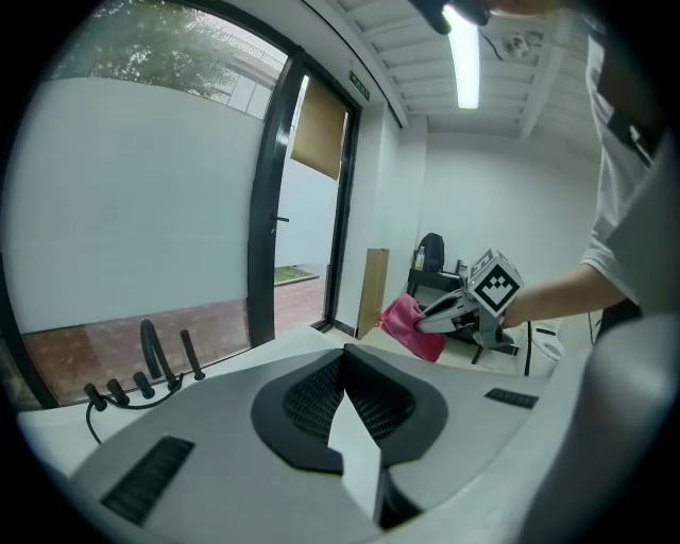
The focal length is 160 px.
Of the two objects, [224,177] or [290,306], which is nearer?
[224,177]

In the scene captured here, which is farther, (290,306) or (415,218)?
(415,218)

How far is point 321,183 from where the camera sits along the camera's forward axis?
4.194 feet

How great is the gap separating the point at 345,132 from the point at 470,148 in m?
1.690

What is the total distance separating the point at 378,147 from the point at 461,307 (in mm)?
1725

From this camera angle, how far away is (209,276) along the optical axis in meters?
0.777

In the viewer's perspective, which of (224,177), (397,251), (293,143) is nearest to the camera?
(224,177)

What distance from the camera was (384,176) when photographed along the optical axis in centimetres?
151.6

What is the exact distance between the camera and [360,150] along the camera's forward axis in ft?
4.708

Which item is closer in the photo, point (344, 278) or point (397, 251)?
point (344, 278)

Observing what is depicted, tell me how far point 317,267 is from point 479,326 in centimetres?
156.4

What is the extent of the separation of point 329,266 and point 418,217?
1.251 m

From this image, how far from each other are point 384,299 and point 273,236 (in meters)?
1.611

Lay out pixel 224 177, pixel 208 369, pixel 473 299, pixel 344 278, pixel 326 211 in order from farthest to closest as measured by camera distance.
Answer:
pixel 344 278
pixel 326 211
pixel 224 177
pixel 208 369
pixel 473 299

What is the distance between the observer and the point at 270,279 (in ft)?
3.600

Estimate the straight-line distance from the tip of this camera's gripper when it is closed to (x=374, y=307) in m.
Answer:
1.868

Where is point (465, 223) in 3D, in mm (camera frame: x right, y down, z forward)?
(1559, -586, 1667)

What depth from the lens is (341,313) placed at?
68.43 inches

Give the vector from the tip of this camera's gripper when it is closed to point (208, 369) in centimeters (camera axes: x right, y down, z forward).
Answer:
(-49.4, 31.1, 32.8)

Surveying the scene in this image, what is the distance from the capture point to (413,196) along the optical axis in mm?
1823

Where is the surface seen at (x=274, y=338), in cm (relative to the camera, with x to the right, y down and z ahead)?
(-55.1, 56.8, 123.1)

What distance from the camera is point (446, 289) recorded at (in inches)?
56.12

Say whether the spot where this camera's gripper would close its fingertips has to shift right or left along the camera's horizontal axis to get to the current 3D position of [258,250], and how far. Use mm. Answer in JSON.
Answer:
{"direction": "left", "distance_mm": 538}

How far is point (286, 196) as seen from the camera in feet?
3.440

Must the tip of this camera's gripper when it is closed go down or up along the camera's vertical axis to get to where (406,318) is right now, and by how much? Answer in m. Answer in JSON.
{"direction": "down", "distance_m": 0.038}

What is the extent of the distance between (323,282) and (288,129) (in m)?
1.407

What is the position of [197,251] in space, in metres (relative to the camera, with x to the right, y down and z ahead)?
(-0.769, -0.104, 0.691)
